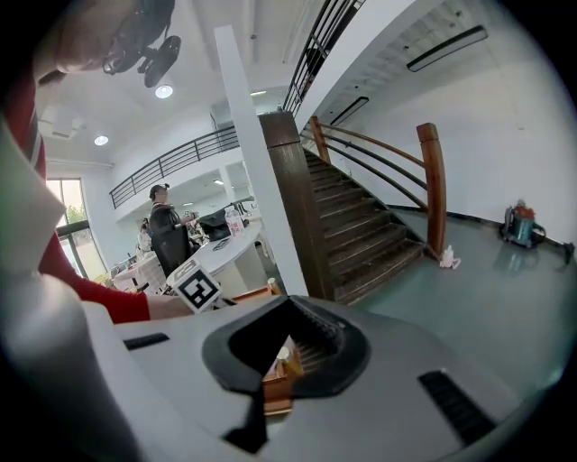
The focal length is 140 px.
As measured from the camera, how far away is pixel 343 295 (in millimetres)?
922

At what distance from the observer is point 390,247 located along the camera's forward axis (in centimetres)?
121.6

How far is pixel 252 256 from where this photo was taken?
1.234m

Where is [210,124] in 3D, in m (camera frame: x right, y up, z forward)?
(-2.441, 3.082, 3.158)

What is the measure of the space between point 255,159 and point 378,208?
1615 millimetres

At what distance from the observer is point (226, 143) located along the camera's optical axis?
3414mm

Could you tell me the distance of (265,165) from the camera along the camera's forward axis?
0.477 metres

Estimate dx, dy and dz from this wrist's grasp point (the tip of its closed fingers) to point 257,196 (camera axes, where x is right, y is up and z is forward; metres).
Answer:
(-0.122, 0.170, 0.393)

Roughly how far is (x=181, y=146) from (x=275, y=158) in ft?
14.910

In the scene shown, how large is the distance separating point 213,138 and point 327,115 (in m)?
3.217

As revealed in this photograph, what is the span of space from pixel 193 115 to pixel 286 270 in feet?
17.203

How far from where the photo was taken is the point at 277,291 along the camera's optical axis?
40.3 centimetres

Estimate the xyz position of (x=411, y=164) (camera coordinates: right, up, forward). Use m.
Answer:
(1.900, 0.992, 1.621)

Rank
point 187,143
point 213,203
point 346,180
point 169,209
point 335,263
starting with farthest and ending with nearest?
point 213,203 > point 187,143 > point 346,180 > point 335,263 > point 169,209

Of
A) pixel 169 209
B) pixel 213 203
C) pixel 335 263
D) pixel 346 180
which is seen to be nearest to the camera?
pixel 169 209

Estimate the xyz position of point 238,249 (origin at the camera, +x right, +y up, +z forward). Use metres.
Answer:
(-0.259, -0.109, 0.634)

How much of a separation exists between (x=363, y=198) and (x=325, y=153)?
3.859ft

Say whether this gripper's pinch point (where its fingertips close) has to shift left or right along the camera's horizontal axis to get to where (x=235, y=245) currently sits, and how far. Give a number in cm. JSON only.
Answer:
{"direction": "left", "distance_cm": 29.6}

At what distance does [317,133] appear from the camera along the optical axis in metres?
2.130

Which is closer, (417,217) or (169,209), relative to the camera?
(169,209)

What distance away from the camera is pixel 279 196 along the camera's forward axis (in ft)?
1.681

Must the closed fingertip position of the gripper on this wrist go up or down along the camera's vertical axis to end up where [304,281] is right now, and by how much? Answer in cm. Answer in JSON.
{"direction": "down", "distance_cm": 20.3}

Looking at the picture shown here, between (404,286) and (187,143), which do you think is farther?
(187,143)

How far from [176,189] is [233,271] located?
171.91 inches

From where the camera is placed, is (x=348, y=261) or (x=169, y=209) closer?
(x=169, y=209)

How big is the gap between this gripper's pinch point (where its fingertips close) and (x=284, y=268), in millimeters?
501

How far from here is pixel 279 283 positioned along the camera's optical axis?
4.366 ft
